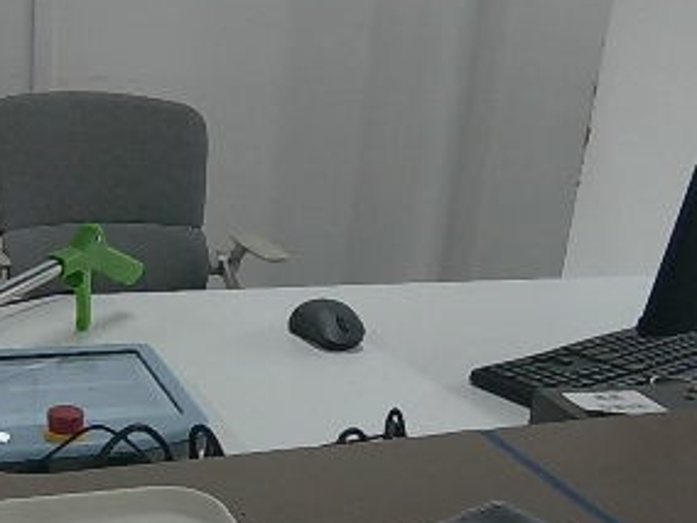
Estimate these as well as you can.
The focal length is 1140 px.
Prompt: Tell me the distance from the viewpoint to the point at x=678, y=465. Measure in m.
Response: 0.790 metres

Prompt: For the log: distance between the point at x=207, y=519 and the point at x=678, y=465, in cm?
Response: 35.0 centimetres

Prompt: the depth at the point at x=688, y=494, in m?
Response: 0.739 metres

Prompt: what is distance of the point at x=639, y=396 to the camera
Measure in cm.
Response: 103.4 centimetres

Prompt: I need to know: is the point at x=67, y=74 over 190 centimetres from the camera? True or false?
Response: True

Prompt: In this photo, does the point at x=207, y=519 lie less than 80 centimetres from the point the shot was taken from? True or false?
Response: True

